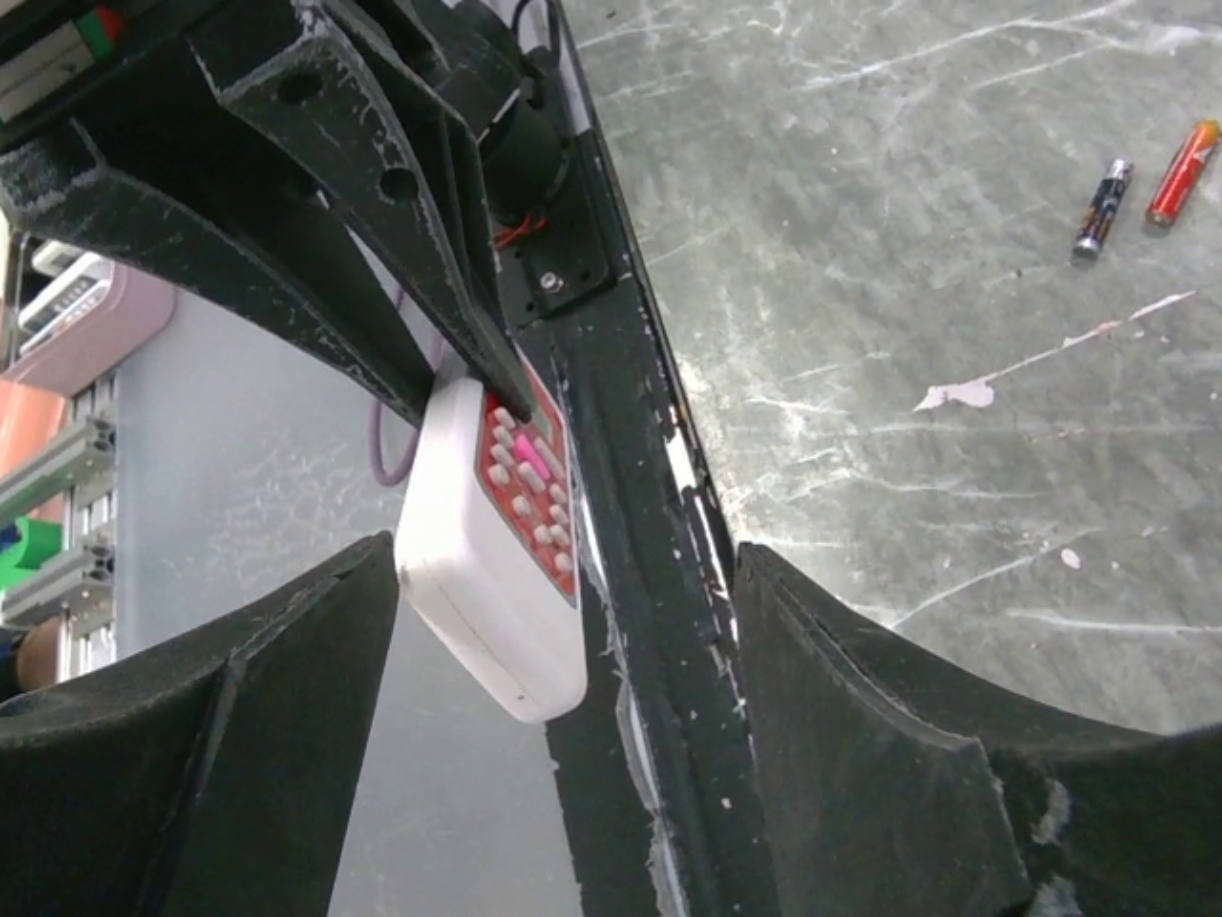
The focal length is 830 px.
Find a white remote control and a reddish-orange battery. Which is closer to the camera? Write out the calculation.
White remote control: at (485, 553), depth ≈ 16.1 cm
Reddish-orange battery: at (1205, 134), depth ≈ 33.5 cm
Comparison: 16.1 < 33.5
Closer: white remote control
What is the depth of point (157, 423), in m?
0.70
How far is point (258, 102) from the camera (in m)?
0.13
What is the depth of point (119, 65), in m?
0.13
